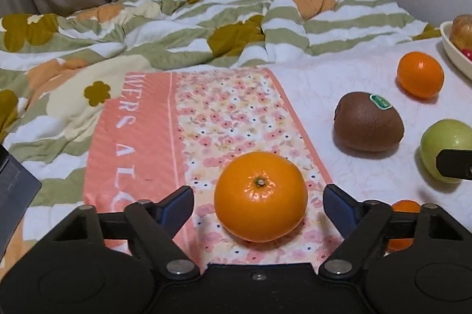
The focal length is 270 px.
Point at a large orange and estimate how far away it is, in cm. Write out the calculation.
Position in the image: (260, 197)
Opposite edges: (216, 184), (305, 210)
Span in the image = √((305 - 216)² + (210 - 184)²) = 93 px
True span ≈ 5.4 cm
Distance = focal length · true span / span in the image = 270 · 5.4 / 93 = 15.7 cm
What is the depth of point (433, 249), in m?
0.060
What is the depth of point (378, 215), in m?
0.091
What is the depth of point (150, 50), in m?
0.633
